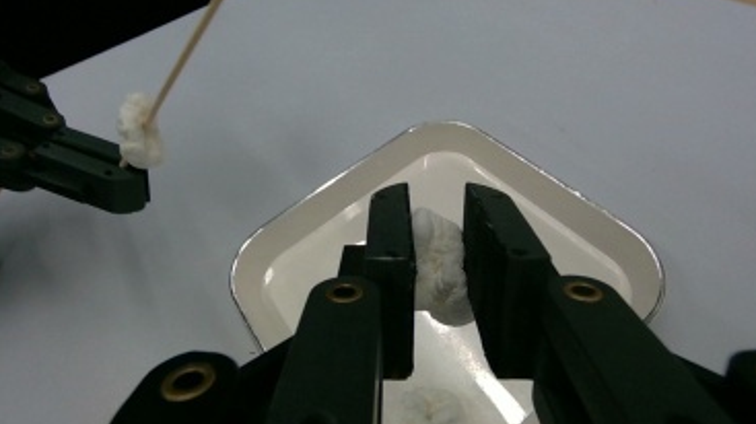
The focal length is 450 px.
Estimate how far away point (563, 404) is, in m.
0.065
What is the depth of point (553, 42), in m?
0.312
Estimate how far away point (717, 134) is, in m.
0.234
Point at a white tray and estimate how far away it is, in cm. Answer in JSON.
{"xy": [439, 155], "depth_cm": 25.7}
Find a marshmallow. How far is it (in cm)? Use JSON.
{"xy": [141, 134], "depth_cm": 16.8}
